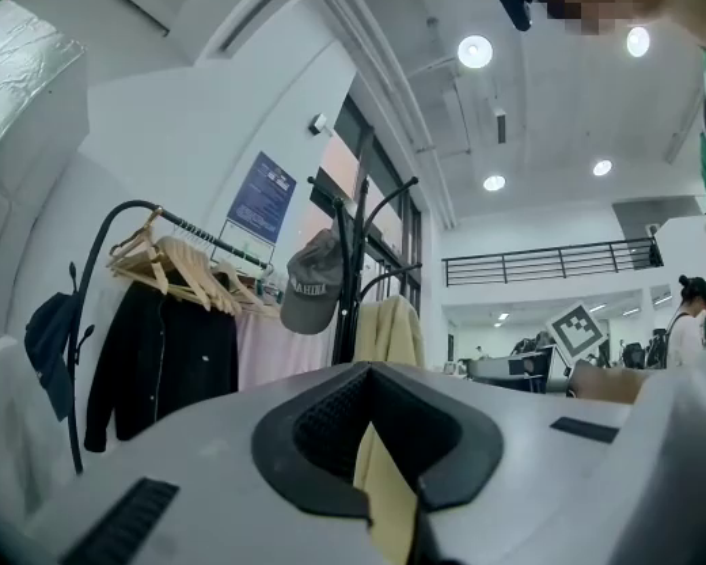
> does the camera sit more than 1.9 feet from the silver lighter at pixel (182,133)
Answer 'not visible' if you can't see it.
not visible
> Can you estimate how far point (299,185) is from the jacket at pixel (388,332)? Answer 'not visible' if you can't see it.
3.9 feet
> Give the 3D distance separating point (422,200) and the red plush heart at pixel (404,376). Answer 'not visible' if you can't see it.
not visible
